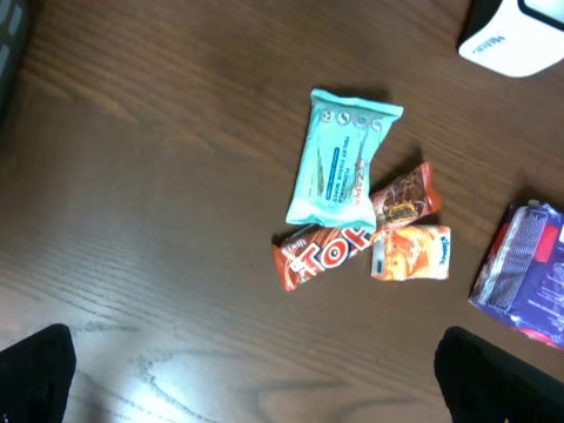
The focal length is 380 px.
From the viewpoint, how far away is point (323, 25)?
378 millimetres

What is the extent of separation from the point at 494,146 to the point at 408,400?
0.964 ft

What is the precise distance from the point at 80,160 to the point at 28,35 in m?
0.115

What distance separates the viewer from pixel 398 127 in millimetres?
404

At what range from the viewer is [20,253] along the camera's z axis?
321 mm

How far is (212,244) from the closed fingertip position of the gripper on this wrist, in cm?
27.6

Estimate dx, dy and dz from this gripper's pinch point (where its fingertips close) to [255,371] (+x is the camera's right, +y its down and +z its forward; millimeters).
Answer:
(-19, 128, 288)

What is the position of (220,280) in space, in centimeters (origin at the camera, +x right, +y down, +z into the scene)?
(-6.1, 6.7, 36.8)

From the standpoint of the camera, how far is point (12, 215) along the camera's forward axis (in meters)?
0.318

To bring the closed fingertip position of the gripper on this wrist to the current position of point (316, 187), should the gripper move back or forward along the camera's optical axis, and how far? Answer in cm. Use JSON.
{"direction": "forward", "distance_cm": 26.4}

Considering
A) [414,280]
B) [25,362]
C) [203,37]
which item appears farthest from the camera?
[414,280]

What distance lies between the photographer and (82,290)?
336mm

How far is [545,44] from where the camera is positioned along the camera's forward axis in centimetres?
36.3

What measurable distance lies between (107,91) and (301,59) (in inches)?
7.28

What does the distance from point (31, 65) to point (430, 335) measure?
0.477 metres

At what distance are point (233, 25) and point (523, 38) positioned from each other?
267mm

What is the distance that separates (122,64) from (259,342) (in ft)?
0.967

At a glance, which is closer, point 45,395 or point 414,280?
point 45,395

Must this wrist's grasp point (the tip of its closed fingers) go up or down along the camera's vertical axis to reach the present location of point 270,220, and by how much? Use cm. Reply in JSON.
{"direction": "up", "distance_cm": 2.5}

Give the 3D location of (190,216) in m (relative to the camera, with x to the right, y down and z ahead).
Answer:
(-0.087, 0.005, 0.357)

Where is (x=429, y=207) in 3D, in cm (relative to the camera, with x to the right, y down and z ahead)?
(14.1, -0.4, 37.9)

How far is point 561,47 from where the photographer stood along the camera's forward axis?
36.5 centimetres

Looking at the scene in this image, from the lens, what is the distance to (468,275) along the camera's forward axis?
1.433ft

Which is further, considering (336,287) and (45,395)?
(336,287)

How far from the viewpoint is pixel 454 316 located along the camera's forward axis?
1.428 feet

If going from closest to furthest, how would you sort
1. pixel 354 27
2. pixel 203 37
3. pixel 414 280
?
pixel 203 37
pixel 354 27
pixel 414 280

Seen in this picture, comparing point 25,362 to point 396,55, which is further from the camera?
point 396,55
